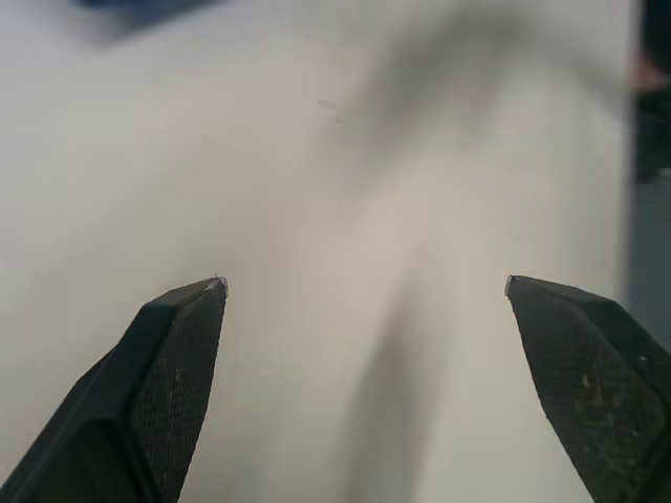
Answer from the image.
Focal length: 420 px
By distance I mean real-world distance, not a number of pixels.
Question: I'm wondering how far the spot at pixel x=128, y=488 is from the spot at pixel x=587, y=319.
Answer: 7.8 centimetres

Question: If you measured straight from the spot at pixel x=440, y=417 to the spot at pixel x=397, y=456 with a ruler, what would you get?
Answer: 2.1 centimetres

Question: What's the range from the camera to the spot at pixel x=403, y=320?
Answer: 15.3 centimetres

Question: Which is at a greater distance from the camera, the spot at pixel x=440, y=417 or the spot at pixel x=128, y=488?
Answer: the spot at pixel x=440, y=417

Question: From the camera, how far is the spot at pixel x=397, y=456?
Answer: 13.6 centimetres

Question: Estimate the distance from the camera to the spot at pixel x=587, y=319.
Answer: 6.9 centimetres

